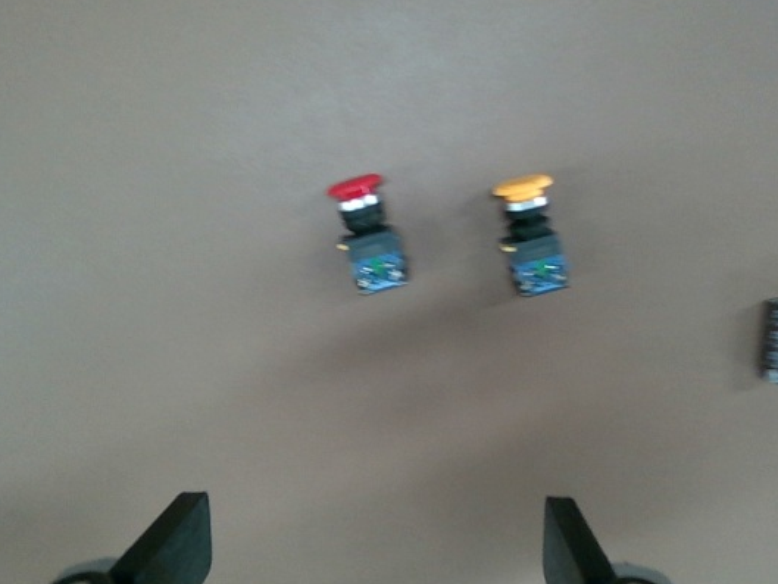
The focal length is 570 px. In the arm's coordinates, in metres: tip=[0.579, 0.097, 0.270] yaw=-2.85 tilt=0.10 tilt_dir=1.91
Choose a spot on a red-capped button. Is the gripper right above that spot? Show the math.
Red-capped button: pixel (359, 187)
Spot straight below the gripper: (399, 305)
Offset right in the picture: about -0.025 m
Offset up in the picture: about 0.087 m
Picture right, in the arm's axes = (cos(yaw), sin(yaw)) = (cos(-2.85), sin(-2.85)) = (-0.958, -0.287)
Picture up, in the arm's axes = (-sin(yaw), cos(yaw)) = (0.287, -0.958)
Move = offset right * picture right + offset up * picture up = -0.025 * (-0.958, -0.287) + 0.087 * (0.287, -0.958) = (0.049, -0.076) m
New position = tip + move = (0.579, 0.097) + (0.049, -0.076) = (0.628, 0.021) m
Length of the move = sqrt(0.049^2 + (-0.076)^2) = 0.090 m
Lined up (within 0.02 m)? 0.090 >= 0.02, so no
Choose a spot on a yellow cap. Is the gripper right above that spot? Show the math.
Yellow cap: pixel (519, 190)
Spot straight below the gripper: (399, 305)
Offset right in the picture: about 0.083 m
Offset up in the picture: about 0.084 m
Picture right, in the arm's axes = (cos(yaw), sin(yaw)) = (cos(-2.85), sin(-2.85)) = (-0.958, -0.287)
Picture up, in the arm's axes = (-sin(yaw), cos(yaw)) = (0.287, -0.958)
Move = offset right * picture right + offset up * picture up = 0.083 * (-0.958, -0.287) + 0.084 * (0.287, -0.958) = (-0.055, -0.104) m
New position = tip + move = (0.579, 0.097) + (-0.055, -0.104) = (0.524, -0.007) m
Length of the move = sqrt((-0.055)^2 + (-0.104)^2) = 0.118 m
Lined up (within 0.02 m)? 0.118 >= 0.02, so no
